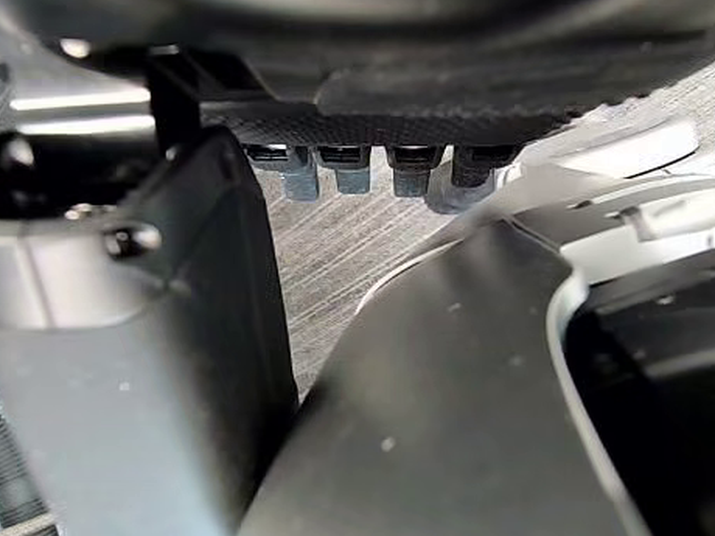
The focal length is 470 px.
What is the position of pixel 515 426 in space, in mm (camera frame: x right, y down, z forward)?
(21, 21, 60)

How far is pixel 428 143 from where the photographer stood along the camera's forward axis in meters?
0.096

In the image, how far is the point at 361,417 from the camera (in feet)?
0.231

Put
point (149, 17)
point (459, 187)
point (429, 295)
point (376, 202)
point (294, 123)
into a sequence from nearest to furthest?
point (149, 17)
point (294, 123)
point (429, 295)
point (459, 187)
point (376, 202)

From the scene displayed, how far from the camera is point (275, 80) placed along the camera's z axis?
56 millimetres

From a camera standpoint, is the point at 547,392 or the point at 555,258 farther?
the point at 555,258

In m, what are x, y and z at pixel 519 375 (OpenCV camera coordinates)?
(0.024, 0.016, 0.068)

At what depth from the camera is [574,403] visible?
0.062 m

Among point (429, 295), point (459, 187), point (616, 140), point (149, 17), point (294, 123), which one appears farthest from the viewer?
point (616, 140)

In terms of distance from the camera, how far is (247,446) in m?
0.061

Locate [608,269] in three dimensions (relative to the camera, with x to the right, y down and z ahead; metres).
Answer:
(0.092, 0.001, 0.168)

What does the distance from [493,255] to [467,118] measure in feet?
0.140

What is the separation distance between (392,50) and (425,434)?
48 mm

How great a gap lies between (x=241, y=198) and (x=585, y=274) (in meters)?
0.143

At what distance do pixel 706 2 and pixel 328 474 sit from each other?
0.225ft

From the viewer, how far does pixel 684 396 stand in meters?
0.085

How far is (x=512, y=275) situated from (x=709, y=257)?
7.1 centimetres

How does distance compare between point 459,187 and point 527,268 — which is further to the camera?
point 459,187

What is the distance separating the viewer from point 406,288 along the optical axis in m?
0.108

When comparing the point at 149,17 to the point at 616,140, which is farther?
the point at 616,140

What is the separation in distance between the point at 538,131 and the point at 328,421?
0.065 meters

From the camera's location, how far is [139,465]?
2.14 inches

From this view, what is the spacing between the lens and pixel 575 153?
1.700ft
